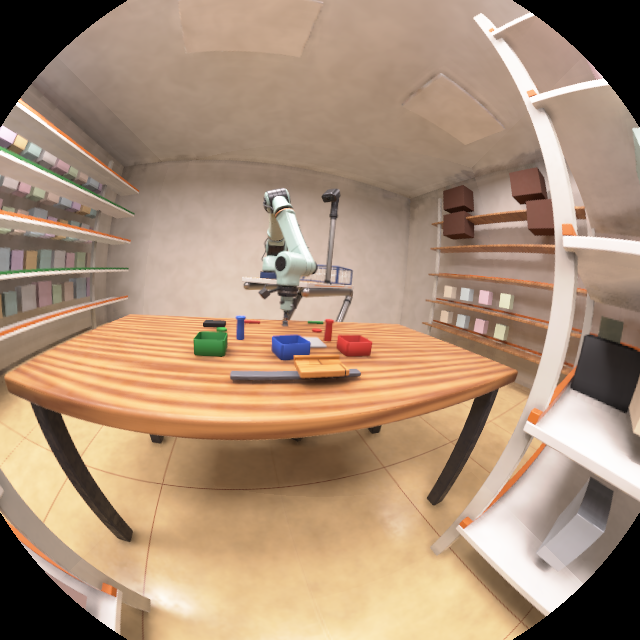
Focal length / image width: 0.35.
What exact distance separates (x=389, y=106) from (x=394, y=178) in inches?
81.86

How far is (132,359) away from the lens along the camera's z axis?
434 mm

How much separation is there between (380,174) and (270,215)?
3.795 metres

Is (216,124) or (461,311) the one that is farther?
(461,311)

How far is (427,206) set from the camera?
3.980m

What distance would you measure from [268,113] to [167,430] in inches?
132.29

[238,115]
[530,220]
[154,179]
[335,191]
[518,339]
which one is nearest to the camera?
[335,191]

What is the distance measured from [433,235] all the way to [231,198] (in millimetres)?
3939

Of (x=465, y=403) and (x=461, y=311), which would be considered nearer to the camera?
(x=465, y=403)

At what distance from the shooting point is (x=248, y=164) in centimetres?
337.6

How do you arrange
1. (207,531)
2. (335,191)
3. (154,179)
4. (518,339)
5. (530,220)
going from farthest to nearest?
(154,179) > (518,339) > (530,220) > (335,191) > (207,531)

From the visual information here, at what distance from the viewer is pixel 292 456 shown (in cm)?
113.0

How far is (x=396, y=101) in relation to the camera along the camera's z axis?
156.7 centimetres

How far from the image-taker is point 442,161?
2594 mm

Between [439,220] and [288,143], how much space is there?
2.793 m

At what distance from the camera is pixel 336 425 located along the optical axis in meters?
0.370

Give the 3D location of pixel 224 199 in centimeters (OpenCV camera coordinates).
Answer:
(-172.5, -217.7, 341.1)

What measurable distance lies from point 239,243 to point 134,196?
8.205ft

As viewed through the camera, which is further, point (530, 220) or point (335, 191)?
point (530, 220)

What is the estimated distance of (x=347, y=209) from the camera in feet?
13.523

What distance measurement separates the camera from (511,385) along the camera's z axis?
6.986ft

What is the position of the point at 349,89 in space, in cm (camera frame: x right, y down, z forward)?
(32.0, -249.7, 150.2)

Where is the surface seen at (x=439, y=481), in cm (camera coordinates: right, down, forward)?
(56.1, 75.8, 75.9)
